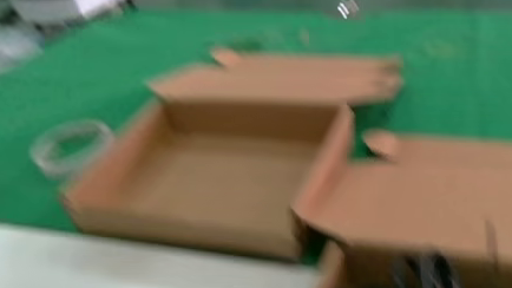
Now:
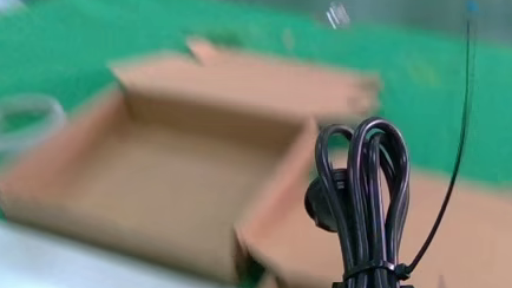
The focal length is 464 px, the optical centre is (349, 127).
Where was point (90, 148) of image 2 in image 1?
[142, 159]
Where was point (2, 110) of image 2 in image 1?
[54, 138]
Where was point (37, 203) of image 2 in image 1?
[107, 212]
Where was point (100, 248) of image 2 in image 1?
[170, 245]
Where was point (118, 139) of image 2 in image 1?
[165, 149]
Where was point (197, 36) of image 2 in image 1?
[219, 45]
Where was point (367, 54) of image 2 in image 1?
[383, 39]
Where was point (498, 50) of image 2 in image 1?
[509, 16]
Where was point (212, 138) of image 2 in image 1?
[252, 136]
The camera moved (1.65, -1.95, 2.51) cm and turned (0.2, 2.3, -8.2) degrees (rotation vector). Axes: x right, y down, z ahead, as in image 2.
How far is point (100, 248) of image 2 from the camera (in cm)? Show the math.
In image 1: (170, 245)
Lens distortion: small
Corrected for the turn = (170, 245) rotated by (-0.2, -2.3, 8.2) degrees = (133, 220)
Parallax in x = 133 − 100 = 33 px
Pixels from centre = 133 − 349 = -216 px
Depth = (focal length × move right − pixels from centre × move ahead) ÷ parallax = (464 × 1.65 − (-216) × 2.51) ÷ 33 = (765.6 − (-542.16)) ÷ 33 = 1307.76 ÷ 33 = 39.6 cm
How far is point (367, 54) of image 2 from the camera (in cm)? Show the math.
In image 1: (383, 39)
Lens distortion: small
Corrected for the turn = (383, 39) rotated by (-0.2, -2.3, 8.2) degrees = (376, 45)
Parallax in x = 376 − 367 = 9 px, too small to triangulate
Depth by eye ≈ 74.8 cm
